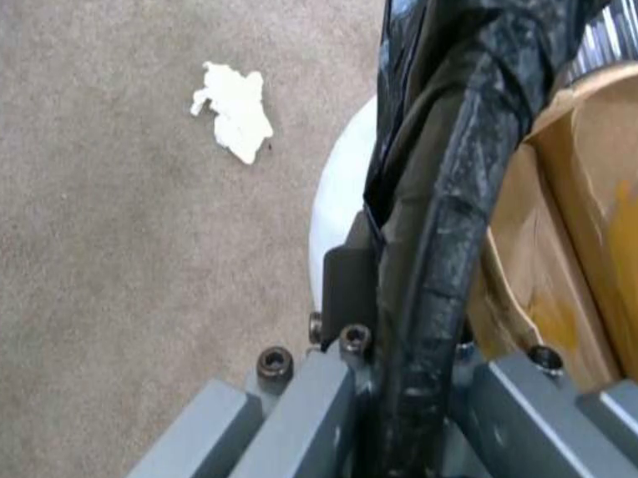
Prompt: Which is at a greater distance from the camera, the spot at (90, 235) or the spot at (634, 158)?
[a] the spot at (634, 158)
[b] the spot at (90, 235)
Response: [b] the spot at (90, 235)

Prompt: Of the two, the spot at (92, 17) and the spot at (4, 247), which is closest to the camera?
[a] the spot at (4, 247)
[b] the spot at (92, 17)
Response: [a] the spot at (4, 247)

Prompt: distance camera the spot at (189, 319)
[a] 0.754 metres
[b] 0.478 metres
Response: [b] 0.478 metres

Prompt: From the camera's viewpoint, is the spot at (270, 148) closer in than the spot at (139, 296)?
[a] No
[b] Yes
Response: [a] No

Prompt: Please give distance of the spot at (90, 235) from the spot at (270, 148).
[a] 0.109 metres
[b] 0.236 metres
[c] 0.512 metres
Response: [b] 0.236 metres

